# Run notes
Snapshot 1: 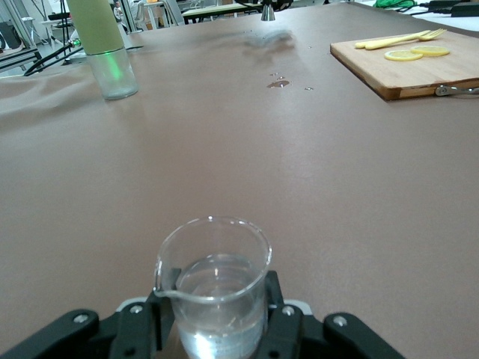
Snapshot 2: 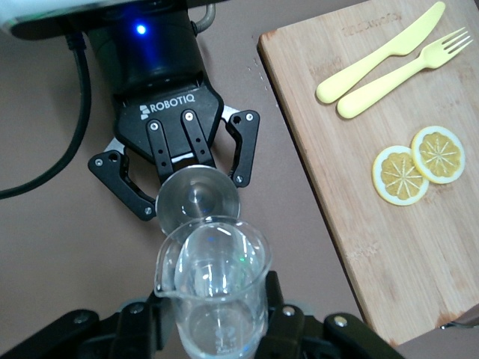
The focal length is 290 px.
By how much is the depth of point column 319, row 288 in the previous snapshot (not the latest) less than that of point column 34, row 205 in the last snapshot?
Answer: 10.4 cm
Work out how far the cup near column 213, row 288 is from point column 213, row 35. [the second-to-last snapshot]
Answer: 112.9 cm
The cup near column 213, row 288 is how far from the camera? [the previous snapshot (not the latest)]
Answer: 15.6 cm
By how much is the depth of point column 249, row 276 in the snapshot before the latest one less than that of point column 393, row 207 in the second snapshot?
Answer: 12.2 cm
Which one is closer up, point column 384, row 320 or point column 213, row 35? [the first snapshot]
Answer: point column 384, row 320
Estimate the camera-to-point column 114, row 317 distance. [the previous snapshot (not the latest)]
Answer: 11.9 cm
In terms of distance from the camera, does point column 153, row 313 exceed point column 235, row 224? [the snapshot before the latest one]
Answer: no
